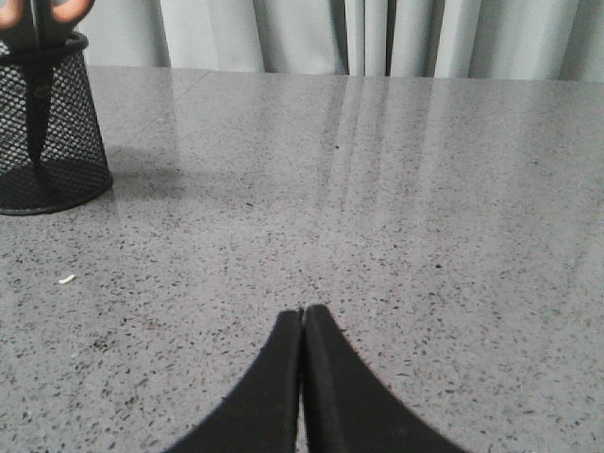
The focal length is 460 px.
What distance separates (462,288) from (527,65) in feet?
1.549

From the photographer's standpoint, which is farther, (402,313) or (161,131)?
(161,131)

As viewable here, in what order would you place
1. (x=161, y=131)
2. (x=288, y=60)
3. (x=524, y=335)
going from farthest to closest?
1. (x=288, y=60)
2. (x=161, y=131)
3. (x=524, y=335)

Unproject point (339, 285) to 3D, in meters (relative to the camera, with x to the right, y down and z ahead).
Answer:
(0.017, 0.035, 0.236)

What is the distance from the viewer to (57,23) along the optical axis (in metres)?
0.252

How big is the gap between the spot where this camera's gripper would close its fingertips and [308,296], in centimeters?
11.1

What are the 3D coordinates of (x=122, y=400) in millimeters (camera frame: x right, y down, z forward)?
(-70, 70, 177)

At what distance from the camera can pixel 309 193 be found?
322 mm

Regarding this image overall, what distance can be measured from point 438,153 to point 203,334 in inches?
10.23

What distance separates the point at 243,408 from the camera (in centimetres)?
7.2

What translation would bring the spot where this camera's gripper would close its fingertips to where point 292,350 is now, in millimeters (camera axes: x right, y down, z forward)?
(-3, -6, -27)

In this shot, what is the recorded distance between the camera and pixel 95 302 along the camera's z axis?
0.224m

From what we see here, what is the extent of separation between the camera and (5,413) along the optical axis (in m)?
0.171

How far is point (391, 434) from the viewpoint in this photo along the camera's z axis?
0.208 ft

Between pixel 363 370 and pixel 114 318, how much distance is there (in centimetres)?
16.5

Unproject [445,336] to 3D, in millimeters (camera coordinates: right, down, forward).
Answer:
(62, 53, 206)

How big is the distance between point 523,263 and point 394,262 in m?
0.070

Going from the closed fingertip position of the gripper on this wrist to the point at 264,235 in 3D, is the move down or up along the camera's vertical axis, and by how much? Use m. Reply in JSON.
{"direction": "up", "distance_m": 0.021}

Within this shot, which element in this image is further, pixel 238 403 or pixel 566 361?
pixel 566 361

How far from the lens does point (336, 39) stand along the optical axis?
61.9 centimetres

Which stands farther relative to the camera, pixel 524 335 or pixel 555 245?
pixel 555 245

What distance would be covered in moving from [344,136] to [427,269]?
200mm

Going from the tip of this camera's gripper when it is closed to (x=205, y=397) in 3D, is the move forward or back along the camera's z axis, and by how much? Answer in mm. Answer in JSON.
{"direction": "forward", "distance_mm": 61}

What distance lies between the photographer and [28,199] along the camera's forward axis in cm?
28.8

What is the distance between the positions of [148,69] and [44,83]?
1.243 feet

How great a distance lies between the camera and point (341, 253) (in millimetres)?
260

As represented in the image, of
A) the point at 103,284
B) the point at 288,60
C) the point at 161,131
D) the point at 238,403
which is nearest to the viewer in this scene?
the point at 238,403
